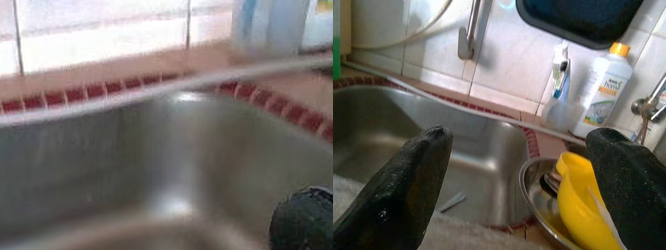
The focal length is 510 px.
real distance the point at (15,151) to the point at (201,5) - 10 inches
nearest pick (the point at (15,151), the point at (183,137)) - the point at (15,151)
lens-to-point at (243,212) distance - 18 inches
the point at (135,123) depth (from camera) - 18 inches
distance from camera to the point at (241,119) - 18 inches
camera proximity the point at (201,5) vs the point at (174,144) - the point at (174,144)
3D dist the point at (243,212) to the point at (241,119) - 3 inches
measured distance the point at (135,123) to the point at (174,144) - 2 inches
